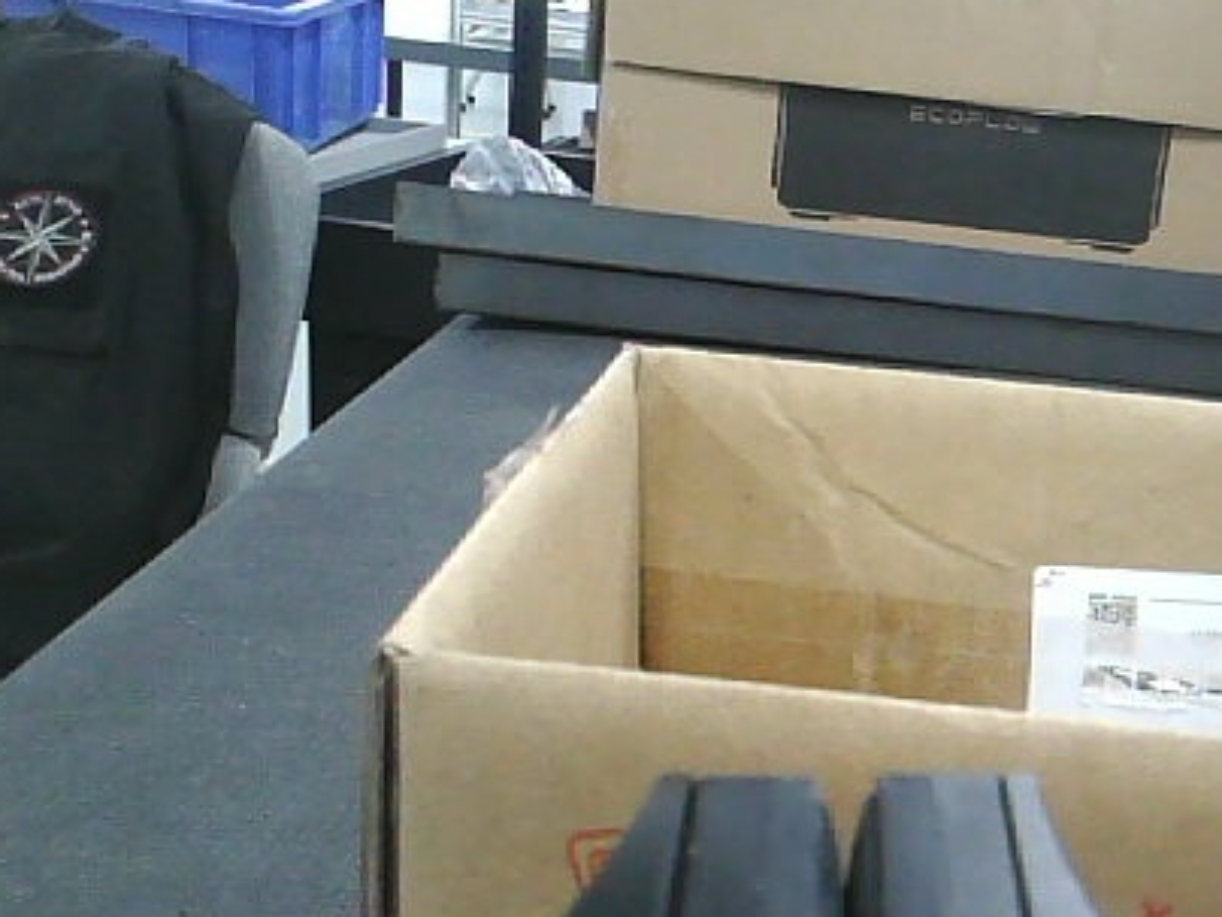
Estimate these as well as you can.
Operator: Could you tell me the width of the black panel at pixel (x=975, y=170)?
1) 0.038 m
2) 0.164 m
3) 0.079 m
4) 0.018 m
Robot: 3) 0.079 m
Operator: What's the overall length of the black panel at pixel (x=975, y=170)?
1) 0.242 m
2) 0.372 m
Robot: 1) 0.242 m
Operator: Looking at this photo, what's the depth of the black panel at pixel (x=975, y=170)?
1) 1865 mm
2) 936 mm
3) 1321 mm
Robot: 2) 936 mm
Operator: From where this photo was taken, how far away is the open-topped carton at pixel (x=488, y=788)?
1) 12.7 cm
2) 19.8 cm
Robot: 2) 19.8 cm
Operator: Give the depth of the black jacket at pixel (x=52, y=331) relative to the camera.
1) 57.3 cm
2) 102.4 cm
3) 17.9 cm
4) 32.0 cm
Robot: 2) 102.4 cm
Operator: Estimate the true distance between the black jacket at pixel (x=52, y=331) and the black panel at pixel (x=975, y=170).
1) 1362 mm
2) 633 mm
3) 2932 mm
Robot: 2) 633 mm
